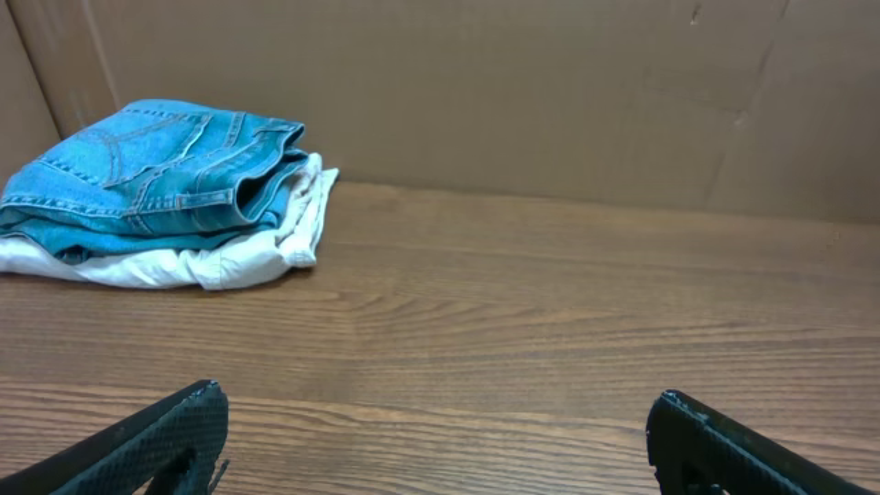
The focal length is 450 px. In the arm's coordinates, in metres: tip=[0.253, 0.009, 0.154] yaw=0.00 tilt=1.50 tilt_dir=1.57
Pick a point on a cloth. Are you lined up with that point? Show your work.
Cloth: at (252, 260)
Going straight down, the gripper lands: below the picture
Error right in the picture ≈ -0.149 m
Error up in the picture ≈ 0.254 m
Picture right, in the arm's axes = (cos(yaw), sin(yaw)) = (cos(0.00), sin(0.00)) = (1.000, 0.000)
Picture up, in the arm's axes = (-sin(yaw), cos(yaw)) = (0.000, 1.000)
Move = error right · picture right + error up · picture up = -0.149 · (1.000, 0.000) + 0.254 · (0.000, 1.000) = (-0.149, 0.254) m
Goal = tip + move = (0.253, 0.009) + (-0.149, 0.254) = (0.104, 0.263) m
Distance to move = √((-0.149)² + 0.254²) = 0.294 m
Lined up (within 0.02 m)? 0.294 ≥ 0.02, so no
